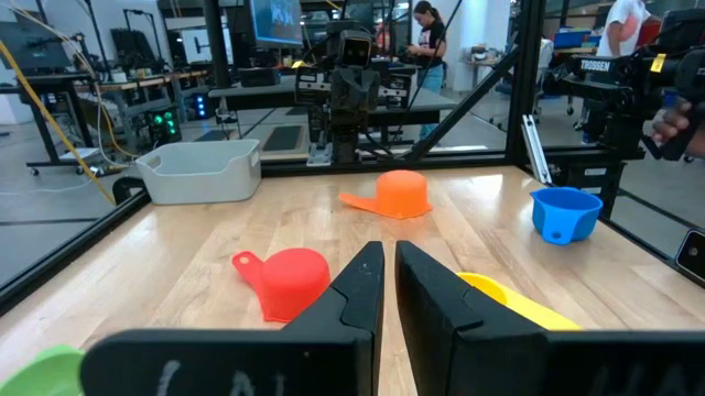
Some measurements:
Could you estimate how far the point at column 255, row 61 is from the camera?

roughly 111.1 cm

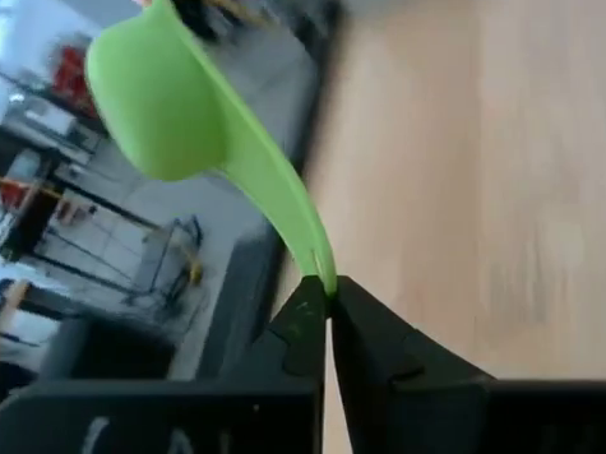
Could you estimate how far the point at column 102, row 343 is from the camera?

roughly 196.9 cm

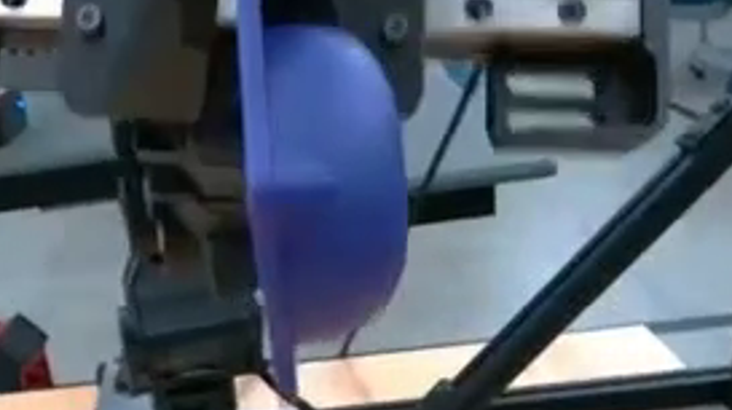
Could you estimate how far the point at column 38, row 38 is from the camera?

roughly 19.4 cm

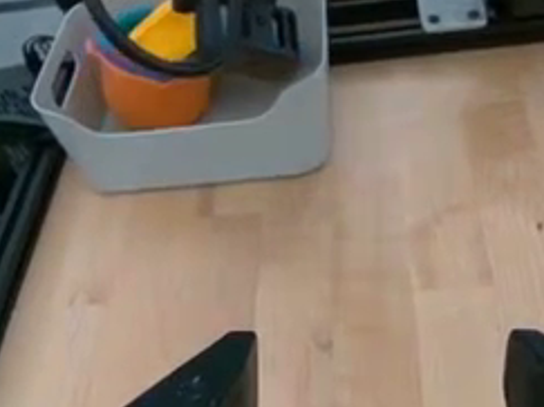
Could you estimate how far the point at column 7, row 186 is from the camera?

roughly 57.7 cm

